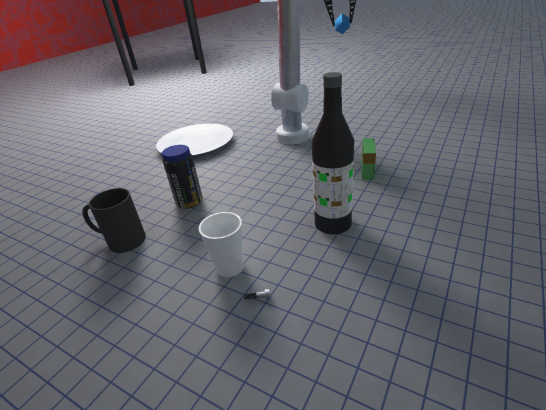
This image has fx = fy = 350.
**Question:** Estimate the distance from the camera to the mug seen at x=116, y=219. Roughly is fine. Answer in a sentence.
**Answer:** The mug seen at x=116, y=219 sits about 27 inches away.

**Question:** The cup seen at x=226, y=246 is how far from the camera? Roughly is fine. Tell me briefly.
**Answer:** About 23 inches from the camera.

**Question:** which of the box seen at x=368, y=158 and the point at x=192, y=141 does the camera see from farther away
Answer in a sentence.
**Answer:** That would be the point at x=192, y=141.

**Question:** Please tell me the depth of the point at x=302, y=89 as seen from the camera. Roughly is fine. Tell me briefly.
**Answer:** Looks like 39 inches.

